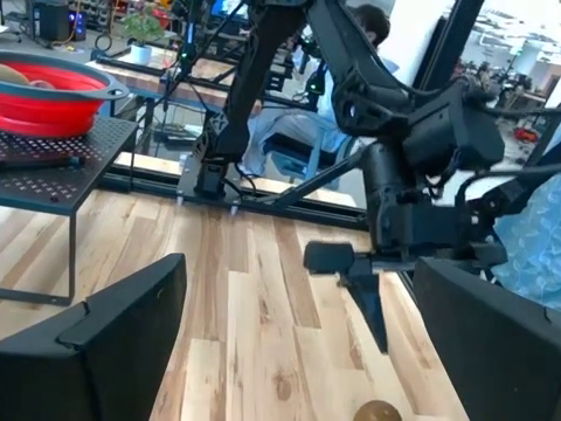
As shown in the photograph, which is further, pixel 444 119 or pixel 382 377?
pixel 382 377

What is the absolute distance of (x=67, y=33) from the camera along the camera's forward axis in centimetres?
542.9

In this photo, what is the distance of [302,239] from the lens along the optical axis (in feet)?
2.41

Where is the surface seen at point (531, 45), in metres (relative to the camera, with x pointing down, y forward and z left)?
(-2.009, 4.682, -3.042)

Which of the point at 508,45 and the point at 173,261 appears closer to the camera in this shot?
the point at 173,261

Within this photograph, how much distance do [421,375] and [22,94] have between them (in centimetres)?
60.9

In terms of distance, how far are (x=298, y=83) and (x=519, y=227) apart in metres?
1.61

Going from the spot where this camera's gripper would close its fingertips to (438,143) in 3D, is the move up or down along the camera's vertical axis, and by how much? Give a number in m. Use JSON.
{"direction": "up", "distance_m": 0.080}

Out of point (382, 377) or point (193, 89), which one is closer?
point (382, 377)

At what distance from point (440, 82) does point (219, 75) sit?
4.438 ft

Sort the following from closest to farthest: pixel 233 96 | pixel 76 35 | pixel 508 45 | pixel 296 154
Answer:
pixel 233 96 < pixel 296 154 < pixel 508 45 < pixel 76 35

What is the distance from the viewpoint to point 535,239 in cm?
224.7

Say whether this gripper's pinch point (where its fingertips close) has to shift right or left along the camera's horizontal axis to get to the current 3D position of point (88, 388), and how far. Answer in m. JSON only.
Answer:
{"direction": "left", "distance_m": 0.037}

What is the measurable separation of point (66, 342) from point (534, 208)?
2.69m

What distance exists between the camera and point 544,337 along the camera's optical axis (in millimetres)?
64

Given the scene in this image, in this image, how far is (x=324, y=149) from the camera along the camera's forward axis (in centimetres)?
207.4

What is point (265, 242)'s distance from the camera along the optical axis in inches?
27.05

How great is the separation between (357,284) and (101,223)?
0.45 metres

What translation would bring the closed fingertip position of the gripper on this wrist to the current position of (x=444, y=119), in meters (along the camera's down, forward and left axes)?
(-0.100, 0.228, -0.138)

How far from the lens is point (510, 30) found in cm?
472.9

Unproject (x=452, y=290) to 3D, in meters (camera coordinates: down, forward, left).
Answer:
(0.019, 0.088, -0.040)

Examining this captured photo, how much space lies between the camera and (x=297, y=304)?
55.9 cm

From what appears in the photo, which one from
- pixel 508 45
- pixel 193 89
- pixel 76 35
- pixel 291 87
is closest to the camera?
pixel 193 89

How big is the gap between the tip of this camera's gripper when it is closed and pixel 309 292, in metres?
0.49

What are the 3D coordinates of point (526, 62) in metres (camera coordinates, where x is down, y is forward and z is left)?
(-1.828, 4.762, -3.038)

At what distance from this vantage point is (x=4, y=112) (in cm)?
46.4

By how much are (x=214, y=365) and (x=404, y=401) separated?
9.07 inches
